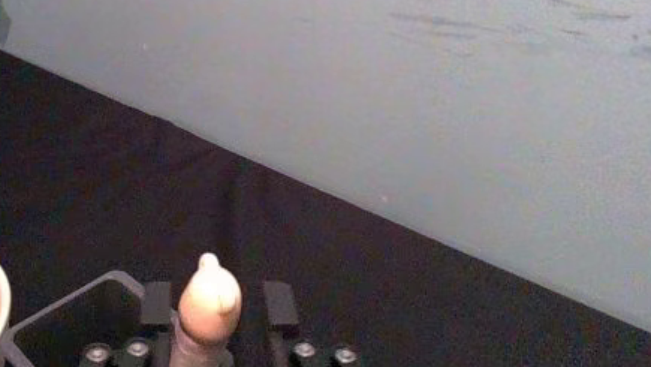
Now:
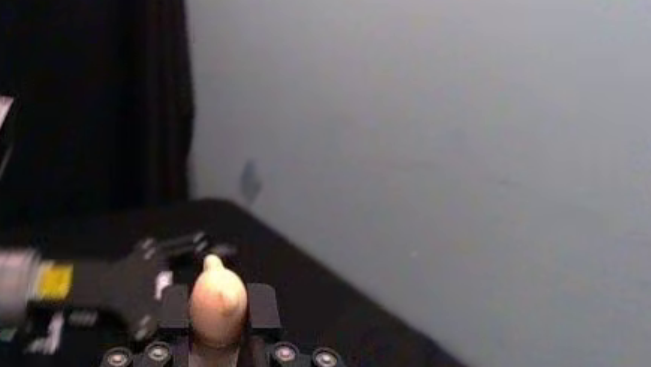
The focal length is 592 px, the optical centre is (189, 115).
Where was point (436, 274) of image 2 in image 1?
[163, 61]
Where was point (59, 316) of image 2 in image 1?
out of view
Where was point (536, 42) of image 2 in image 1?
out of view
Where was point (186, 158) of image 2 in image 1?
out of view
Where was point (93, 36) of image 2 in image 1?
out of view
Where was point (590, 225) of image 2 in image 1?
out of view
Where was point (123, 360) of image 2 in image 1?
on the gripper
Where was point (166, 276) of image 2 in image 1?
out of view
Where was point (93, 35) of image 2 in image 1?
out of view
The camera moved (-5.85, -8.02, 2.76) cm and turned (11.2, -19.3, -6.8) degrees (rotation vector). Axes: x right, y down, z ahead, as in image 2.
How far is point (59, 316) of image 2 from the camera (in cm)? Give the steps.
Match in image 1: out of view, so can't triangulate
Depth by eye ≈ 40.5 cm
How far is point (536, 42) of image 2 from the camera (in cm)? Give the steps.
Match in image 1: out of view, so can't triangulate
Depth by eye ≈ 43.7 cm
